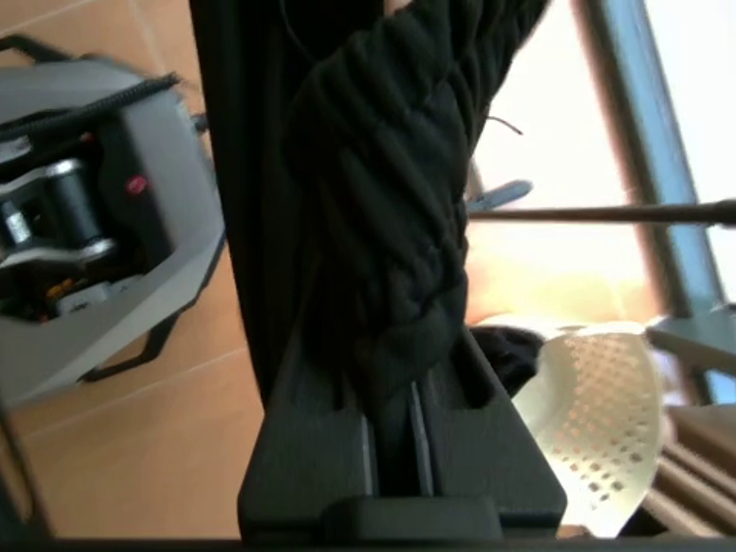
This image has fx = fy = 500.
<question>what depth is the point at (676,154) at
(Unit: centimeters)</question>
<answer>Estimated at 126.3 cm.</answer>
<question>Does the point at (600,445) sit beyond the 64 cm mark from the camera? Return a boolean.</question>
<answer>True</answer>
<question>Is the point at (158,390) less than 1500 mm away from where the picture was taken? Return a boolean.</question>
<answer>True</answer>
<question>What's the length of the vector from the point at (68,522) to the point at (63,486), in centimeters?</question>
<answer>Around 10.5 cm, point to point.</answer>
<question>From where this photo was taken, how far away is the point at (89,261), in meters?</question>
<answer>That's 0.860 m.</answer>
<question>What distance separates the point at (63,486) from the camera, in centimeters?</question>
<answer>It's roughly 119.3 cm from the lens.</answer>
